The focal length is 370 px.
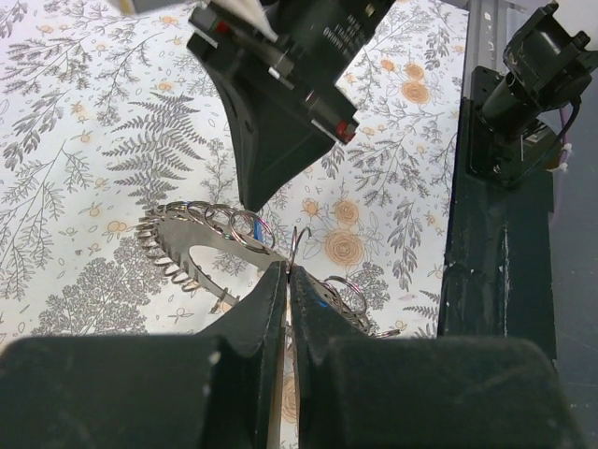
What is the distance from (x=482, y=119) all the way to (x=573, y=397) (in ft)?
1.086

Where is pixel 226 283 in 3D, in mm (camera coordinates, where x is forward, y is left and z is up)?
(337, 60, -51)

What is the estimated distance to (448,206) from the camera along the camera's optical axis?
419mm

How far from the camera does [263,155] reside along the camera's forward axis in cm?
23.5

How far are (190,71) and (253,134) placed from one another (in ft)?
0.916

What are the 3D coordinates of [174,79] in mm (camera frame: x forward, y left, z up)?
(431, 139, 175)

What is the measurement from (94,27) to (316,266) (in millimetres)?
398

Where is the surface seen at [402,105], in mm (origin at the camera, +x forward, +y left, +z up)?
(477, -145, 160)

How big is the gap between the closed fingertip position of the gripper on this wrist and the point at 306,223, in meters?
0.231

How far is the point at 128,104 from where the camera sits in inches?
15.96

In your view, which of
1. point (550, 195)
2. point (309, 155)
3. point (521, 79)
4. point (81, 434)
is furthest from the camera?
point (550, 195)

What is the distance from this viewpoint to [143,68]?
430mm

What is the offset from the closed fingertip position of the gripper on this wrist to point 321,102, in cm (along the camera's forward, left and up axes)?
(5.6, -1.8, 8.8)

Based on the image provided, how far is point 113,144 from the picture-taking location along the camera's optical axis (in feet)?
1.247

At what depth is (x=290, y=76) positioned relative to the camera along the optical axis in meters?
0.186

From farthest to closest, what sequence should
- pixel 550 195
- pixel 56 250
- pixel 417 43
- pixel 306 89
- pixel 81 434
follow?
pixel 417 43
pixel 550 195
pixel 56 250
pixel 306 89
pixel 81 434

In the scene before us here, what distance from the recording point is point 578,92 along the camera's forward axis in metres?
0.384

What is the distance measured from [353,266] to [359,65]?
0.290 m

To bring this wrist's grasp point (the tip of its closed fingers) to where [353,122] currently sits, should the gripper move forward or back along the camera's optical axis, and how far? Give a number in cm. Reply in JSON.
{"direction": "forward", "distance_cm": 8.1}

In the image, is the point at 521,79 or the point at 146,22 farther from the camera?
the point at 146,22

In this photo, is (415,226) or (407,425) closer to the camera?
(407,425)

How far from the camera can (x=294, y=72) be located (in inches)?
7.17

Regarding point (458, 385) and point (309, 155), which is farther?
point (309, 155)

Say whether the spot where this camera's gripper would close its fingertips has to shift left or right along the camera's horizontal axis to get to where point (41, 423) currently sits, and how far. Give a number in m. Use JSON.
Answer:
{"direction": "left", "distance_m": 0.019}

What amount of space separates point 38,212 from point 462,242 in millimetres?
428

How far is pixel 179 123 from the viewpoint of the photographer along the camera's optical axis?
1.331ft

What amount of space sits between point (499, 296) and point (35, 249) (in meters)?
0.451
